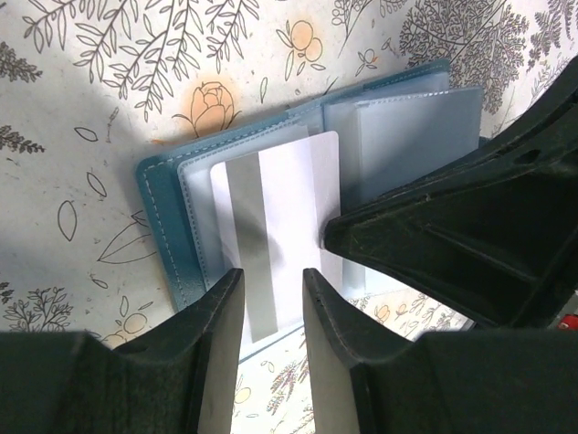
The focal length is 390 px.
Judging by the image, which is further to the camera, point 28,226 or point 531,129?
point 531,129

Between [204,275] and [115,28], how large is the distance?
84 mm

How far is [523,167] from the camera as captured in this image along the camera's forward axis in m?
0.133

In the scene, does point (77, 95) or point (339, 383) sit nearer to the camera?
point (339, 383)

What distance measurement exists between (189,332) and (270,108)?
0.090m

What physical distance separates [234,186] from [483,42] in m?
0.164

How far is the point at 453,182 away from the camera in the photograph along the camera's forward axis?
0.484ft

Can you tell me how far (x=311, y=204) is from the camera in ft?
0.530

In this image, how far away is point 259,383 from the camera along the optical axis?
7.59 inches

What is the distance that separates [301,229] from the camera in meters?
0.164

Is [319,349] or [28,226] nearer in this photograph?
[319,349]

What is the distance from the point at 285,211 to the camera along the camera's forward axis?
0.155m

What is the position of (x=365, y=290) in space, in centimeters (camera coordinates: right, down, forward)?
(3.9, 3.8, 20.3)

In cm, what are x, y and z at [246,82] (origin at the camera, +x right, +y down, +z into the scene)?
(-1.5, -4.6, 13.5)

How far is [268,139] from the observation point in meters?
0.140

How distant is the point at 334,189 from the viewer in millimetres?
166

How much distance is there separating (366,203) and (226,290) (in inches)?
3.16

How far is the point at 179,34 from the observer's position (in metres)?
0.116

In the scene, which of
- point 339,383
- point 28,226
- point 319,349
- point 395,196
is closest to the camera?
point 339,383

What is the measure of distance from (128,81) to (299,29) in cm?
6.4

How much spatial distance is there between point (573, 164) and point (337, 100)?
0.085 m

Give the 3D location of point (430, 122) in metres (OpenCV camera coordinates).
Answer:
(0.063, -0.042, 0.177)

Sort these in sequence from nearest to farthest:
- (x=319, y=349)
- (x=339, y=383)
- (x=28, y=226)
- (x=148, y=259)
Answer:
(x=339, y=383)
(x=319, y=349)
(x=28, y=226)
(x=148, y=259)
